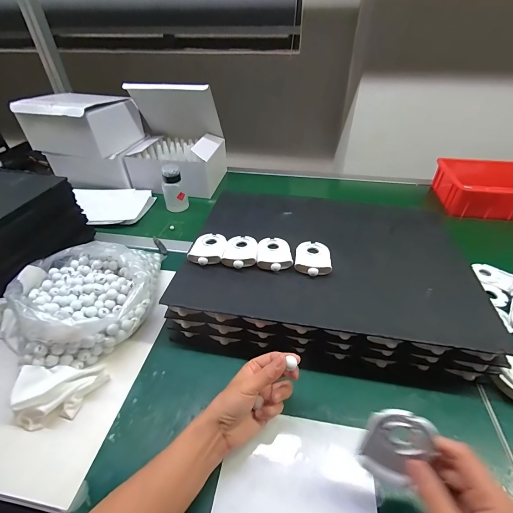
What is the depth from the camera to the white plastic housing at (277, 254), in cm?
49.9
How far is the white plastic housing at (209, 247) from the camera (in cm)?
50.9
